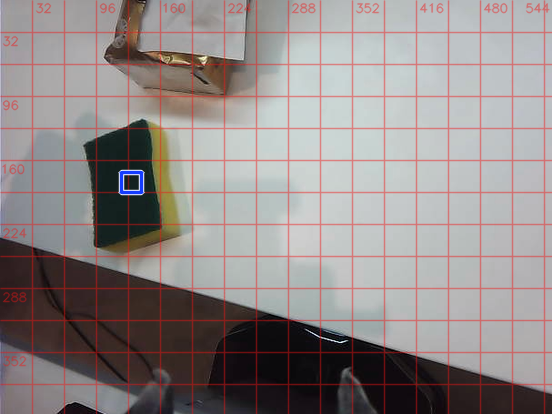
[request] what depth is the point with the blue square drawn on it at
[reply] about 36.5 cm
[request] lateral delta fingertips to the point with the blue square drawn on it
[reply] 14.1 cm to the left
